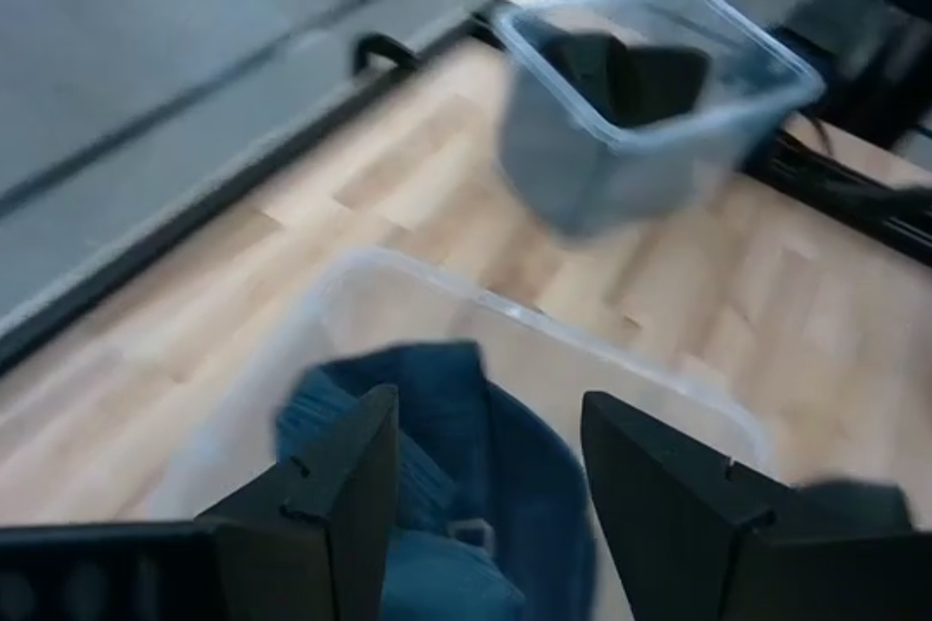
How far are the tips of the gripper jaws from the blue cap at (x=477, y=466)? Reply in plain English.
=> 211 millimetres in a straight line.
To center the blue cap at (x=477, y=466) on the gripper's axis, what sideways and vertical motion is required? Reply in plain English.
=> It's 6 millimetres right and 130 millimetres down.
